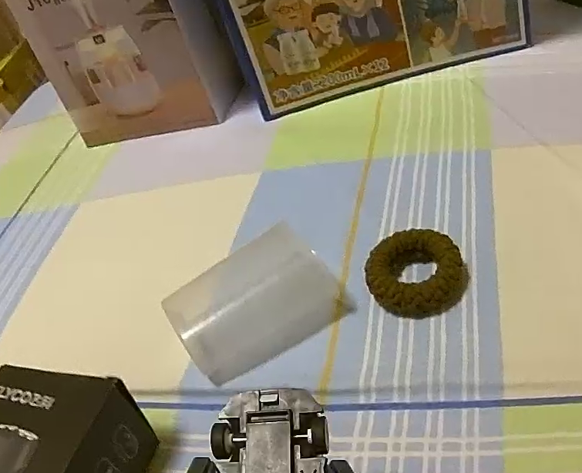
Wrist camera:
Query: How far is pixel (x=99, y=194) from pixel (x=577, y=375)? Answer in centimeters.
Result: Approx. 34.4 cm
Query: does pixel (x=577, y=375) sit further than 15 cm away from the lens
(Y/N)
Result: Y
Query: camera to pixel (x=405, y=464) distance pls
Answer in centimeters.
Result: Approx. 20.4 cm
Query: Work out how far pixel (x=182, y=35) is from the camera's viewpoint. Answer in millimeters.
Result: Approx. 393 mm
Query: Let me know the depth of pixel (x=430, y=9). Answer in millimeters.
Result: Approx. 390 mm
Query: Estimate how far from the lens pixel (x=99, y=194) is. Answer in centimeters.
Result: Approx. 41.9 cm
